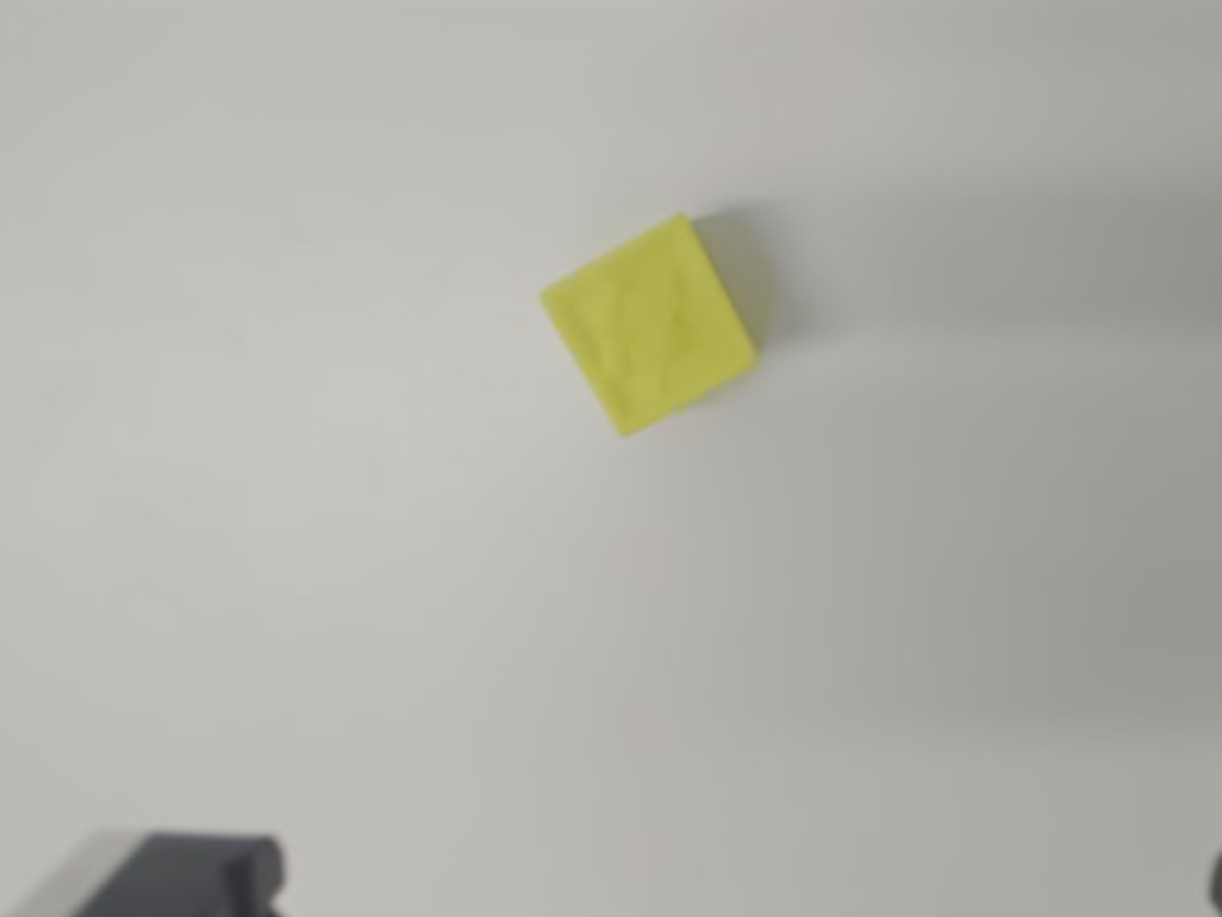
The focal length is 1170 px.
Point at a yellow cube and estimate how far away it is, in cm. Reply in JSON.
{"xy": [651, 325], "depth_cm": 38.5}
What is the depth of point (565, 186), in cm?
42.6
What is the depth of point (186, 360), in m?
0.446
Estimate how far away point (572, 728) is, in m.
0.472
